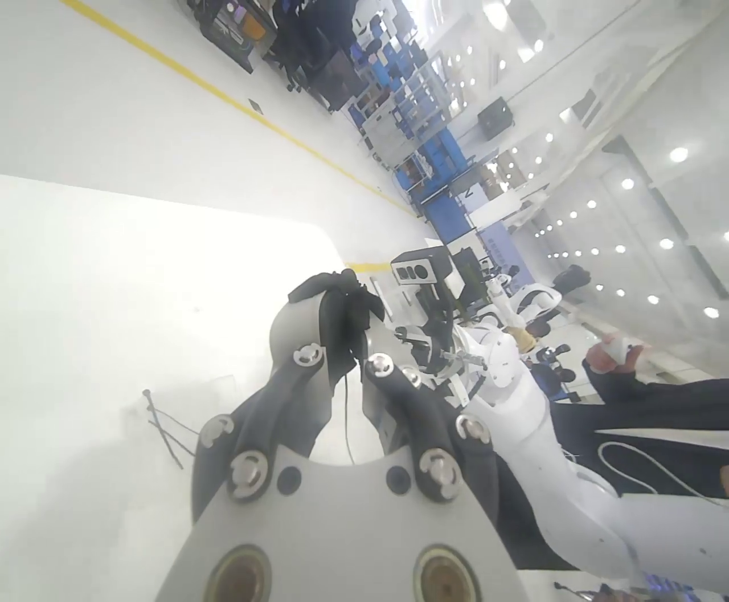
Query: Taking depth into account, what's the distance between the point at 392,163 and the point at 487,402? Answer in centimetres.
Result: 576.7cm
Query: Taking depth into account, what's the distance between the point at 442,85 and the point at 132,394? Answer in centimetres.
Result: 638.0cm
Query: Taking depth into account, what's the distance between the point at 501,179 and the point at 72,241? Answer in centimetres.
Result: 735.2cm
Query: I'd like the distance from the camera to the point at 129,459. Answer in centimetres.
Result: 24.0cm
